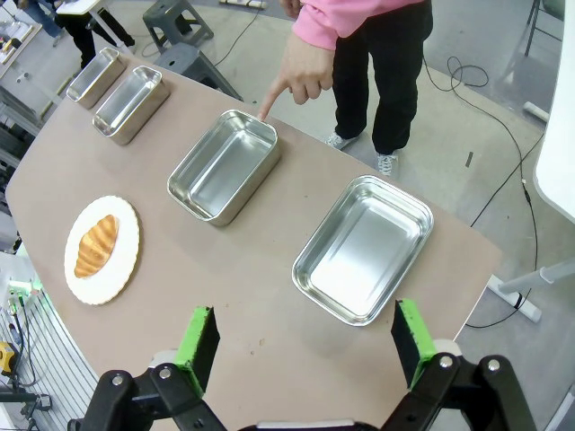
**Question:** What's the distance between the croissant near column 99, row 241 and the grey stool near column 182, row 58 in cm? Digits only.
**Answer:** 121.1

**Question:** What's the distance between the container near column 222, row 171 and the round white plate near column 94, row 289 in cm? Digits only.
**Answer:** 34.1

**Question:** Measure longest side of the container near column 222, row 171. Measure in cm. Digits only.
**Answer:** 19.2

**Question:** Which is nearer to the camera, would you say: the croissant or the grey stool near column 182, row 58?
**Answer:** croissant

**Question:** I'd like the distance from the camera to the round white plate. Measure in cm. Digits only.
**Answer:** 54.3

